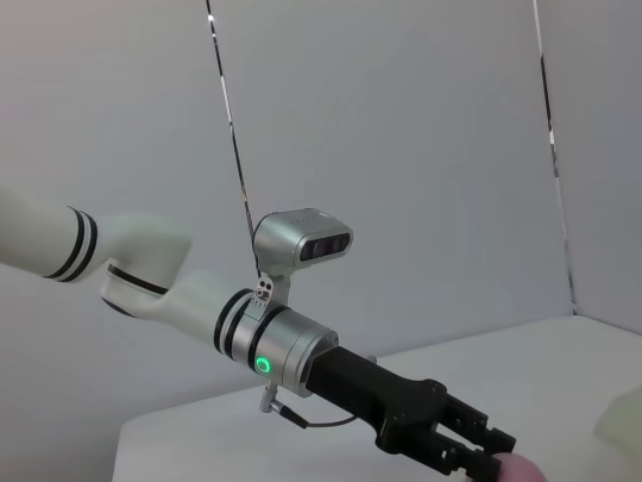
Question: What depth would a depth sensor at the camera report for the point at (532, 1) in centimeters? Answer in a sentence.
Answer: It's roughly 89.9 centimeters from the lens.

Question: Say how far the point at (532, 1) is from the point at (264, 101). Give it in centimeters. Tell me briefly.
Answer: Straight line: 35.5 centimeters.

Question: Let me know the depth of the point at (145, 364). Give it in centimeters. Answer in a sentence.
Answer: Its depth is about 86.2 centimeters.

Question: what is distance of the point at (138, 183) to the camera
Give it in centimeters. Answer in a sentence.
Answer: The depth is 83.5 centimeters.

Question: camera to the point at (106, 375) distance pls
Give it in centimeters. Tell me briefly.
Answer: 85.4 centimeters.

